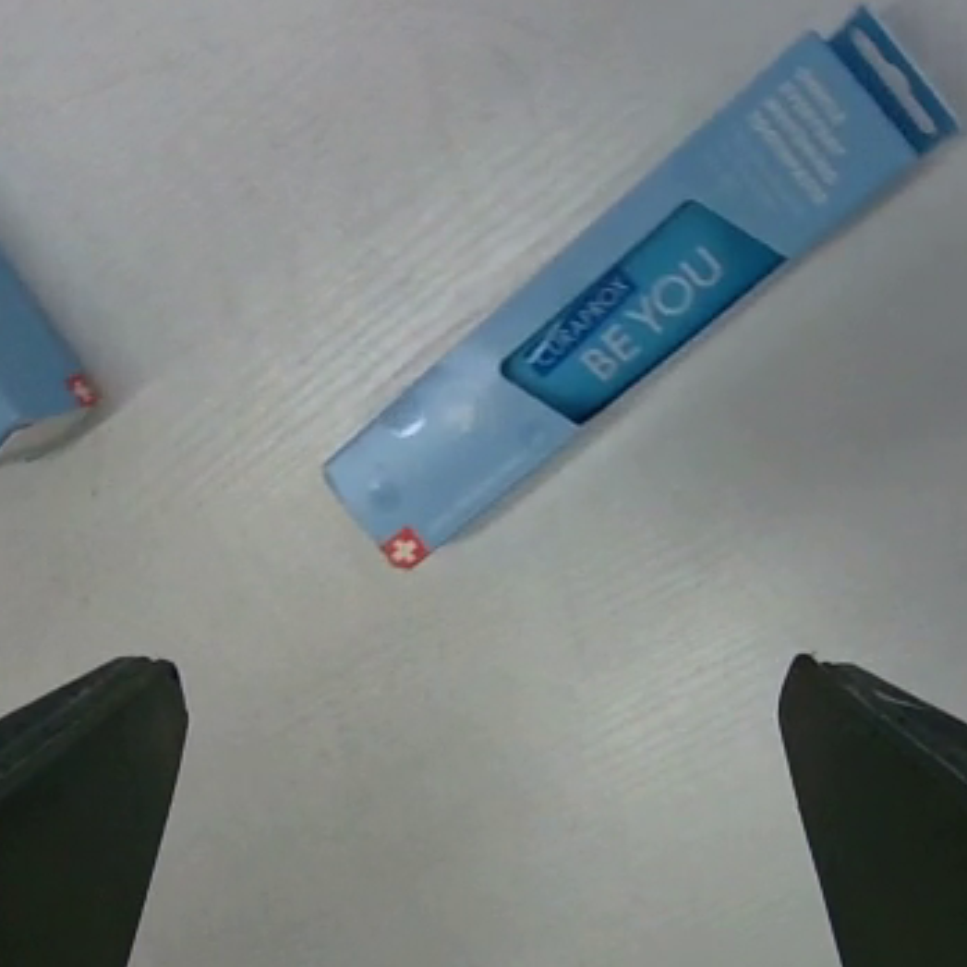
[request] For the light blue carton at (843, 114), is its width over 0.07 metres? Format: JSON
[reply] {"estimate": false}
[request] Estimate the actual length of the light blue carton at (843, 114). (Unit: m) Format: JSON
[reply] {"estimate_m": 0.169}
